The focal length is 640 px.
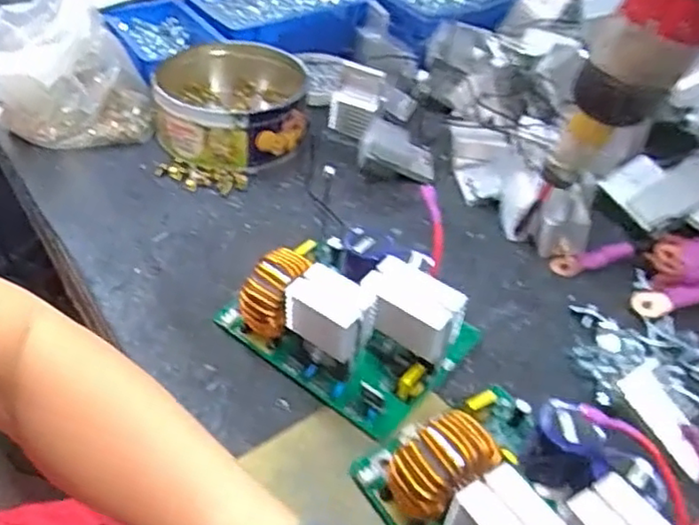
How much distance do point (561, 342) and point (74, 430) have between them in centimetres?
33.3

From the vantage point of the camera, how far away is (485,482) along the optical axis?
1.015ft

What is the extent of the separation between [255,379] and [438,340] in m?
0.125

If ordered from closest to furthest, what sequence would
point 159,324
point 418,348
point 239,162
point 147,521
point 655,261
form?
point 147,521 < point 418,348 < point 159,324 < point 655,261 < point 239,162

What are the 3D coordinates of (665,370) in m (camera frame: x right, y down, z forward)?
(0.208, 0.073, 0.460)

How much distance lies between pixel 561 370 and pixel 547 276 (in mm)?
102

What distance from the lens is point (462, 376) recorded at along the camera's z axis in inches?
17.60

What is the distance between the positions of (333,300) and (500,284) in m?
0.182

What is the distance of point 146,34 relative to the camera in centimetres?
75.3

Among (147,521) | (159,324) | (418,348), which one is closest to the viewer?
(147,521)

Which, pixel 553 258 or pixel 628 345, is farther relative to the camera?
pixel 553 258

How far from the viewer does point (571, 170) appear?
337 mm

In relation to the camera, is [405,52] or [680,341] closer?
[680,341]

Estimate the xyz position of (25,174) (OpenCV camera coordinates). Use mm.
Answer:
(-301, -82, 562)

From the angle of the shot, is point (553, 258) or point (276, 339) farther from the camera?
point (553, 258)

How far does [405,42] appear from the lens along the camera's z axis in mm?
739

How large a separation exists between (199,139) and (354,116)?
161mm

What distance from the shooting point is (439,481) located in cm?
33.1

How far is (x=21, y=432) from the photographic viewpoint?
31.4cm

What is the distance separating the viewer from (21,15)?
0.639m

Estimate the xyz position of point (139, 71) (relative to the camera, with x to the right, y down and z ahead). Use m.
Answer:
(-0.221, -0.200, 0.655)

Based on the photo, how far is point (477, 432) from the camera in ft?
1.125

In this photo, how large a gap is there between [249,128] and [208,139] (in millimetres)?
40
